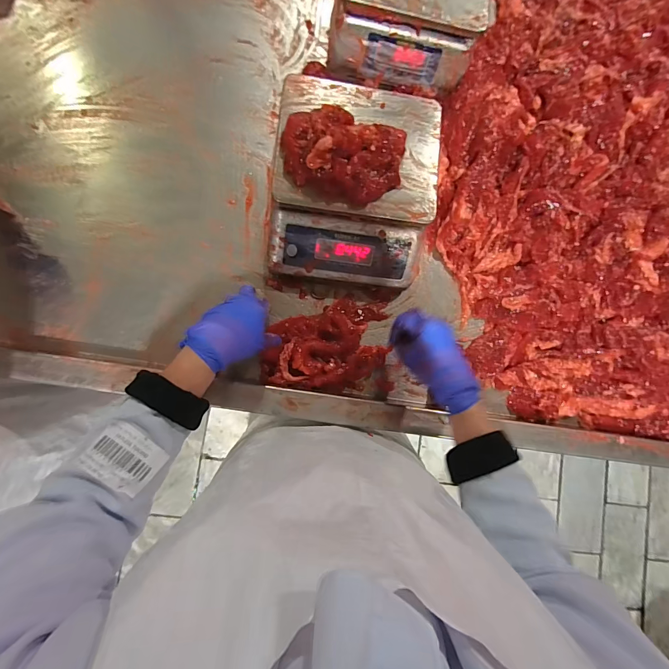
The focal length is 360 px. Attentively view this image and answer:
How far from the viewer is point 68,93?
548mm

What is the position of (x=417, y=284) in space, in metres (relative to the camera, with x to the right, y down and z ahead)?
(0.136, -0.082, 0.588)

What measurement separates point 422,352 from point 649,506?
166.8 centimetres

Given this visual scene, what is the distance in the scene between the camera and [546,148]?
1.872 ft

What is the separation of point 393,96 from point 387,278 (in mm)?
253

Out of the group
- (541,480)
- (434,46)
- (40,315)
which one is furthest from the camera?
(541,480)

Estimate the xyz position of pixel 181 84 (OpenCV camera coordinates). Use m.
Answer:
(-0.251, -0.410, 0.586)

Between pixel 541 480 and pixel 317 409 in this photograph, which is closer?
pixel 317 409

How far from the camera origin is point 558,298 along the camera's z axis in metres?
0.565

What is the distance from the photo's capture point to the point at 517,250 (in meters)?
0.579

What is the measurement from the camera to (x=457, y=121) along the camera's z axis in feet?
1.943

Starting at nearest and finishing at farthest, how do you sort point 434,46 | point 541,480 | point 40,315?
point 40,315
point 434,46
point 541,480

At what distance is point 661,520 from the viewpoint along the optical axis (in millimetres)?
1440

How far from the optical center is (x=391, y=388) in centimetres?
56.1

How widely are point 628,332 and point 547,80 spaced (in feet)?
1.429

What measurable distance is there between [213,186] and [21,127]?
0.289 meters

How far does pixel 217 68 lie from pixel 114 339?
1.555 feet

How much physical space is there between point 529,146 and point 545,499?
54.89 inches

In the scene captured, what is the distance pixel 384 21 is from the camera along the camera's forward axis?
0.531 metres

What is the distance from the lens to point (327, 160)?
0.443 meters

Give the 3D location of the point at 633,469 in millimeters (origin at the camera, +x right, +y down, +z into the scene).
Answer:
(1215, 548, 1448)

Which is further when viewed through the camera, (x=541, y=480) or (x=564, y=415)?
(x=541, y=480)
